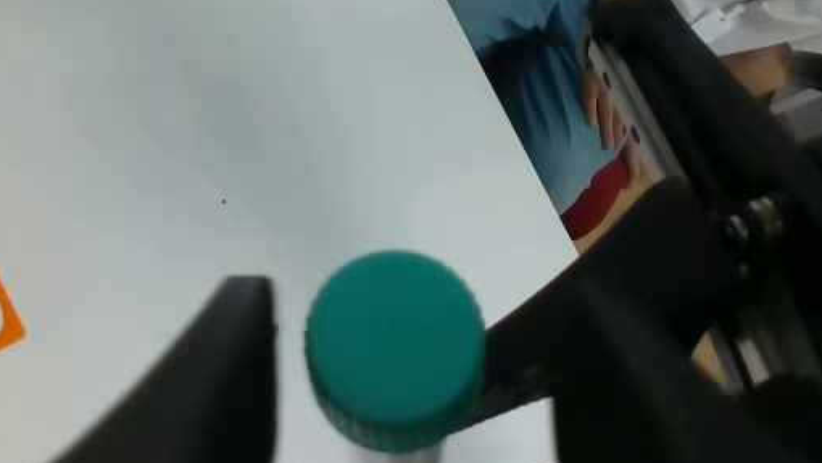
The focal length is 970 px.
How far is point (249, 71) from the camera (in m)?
0.488
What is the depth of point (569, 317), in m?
0.107
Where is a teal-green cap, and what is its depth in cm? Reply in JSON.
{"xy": [397, 349], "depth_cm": 10.9}
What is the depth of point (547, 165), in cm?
114.5
